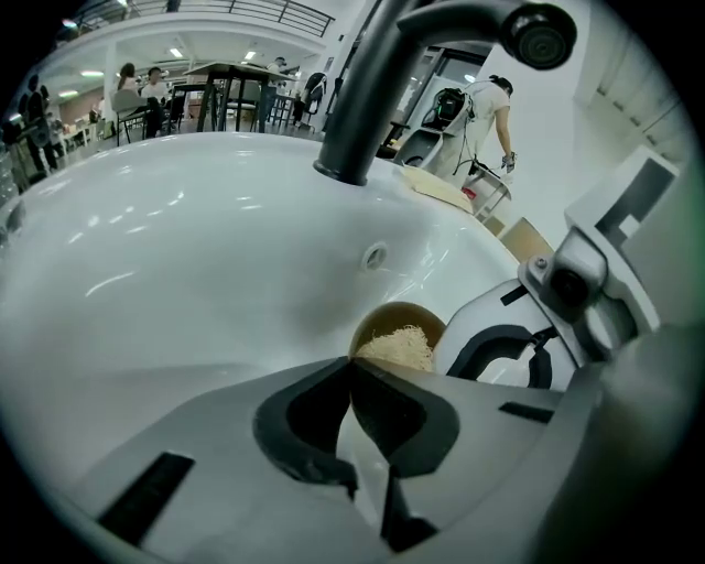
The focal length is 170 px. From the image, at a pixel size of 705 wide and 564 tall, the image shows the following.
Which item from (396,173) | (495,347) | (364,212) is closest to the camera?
(495,347)

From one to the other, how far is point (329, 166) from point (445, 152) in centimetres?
137.2

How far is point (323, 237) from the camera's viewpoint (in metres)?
0.098

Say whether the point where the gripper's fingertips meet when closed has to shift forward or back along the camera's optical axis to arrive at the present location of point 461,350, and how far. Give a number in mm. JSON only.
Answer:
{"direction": "back", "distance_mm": 30}

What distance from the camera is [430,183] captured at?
0.206 m

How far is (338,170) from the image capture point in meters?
0.104

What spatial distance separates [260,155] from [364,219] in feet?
0.278

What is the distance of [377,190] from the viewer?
0.130m

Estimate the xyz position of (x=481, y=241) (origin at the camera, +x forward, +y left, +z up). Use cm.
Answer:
(21.5, -20.7, 5.5)

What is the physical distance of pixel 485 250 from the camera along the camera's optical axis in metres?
0.210

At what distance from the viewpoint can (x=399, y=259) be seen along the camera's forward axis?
14.6 centimetres

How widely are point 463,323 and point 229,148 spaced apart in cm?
19.0

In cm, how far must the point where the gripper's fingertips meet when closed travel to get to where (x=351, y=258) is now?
6.7

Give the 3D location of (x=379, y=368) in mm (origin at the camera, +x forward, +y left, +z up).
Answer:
(86, -17, -52)

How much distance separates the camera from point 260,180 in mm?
80

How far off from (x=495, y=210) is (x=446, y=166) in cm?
116.4

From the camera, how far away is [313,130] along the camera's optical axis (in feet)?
11.527

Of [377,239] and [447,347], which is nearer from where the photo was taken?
[447,347]

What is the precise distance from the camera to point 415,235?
0.151 m

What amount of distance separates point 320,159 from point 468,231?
226mm

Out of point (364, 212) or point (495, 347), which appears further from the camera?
point (364, 212)

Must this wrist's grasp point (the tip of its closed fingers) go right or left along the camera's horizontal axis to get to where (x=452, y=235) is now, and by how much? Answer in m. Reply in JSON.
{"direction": "right", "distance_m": 0.127}

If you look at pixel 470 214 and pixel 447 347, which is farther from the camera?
pixel 470 214

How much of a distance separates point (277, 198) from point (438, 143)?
4.481 feet

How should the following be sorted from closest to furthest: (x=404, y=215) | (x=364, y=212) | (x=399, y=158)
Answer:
1. (x=364, y=212)
2. (x=404, y=215)
3. (x=399, y=158)

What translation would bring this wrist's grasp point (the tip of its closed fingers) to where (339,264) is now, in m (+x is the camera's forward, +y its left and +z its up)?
(0.002, 0.015, 0.062)

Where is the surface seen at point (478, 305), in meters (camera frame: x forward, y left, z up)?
(0.084, -0.078, -0.017)
